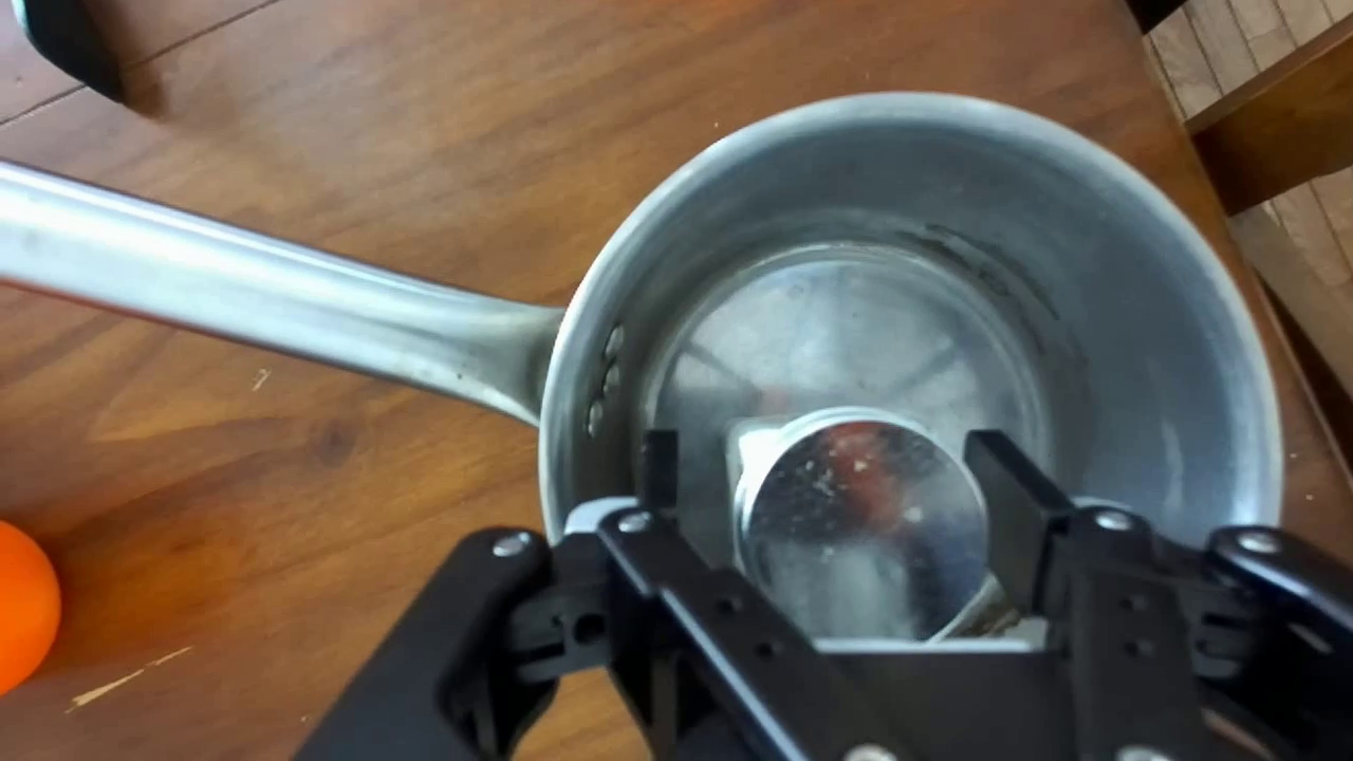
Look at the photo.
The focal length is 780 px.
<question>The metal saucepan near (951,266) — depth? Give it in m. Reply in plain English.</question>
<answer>Roughly 0.232 meters.</answer>
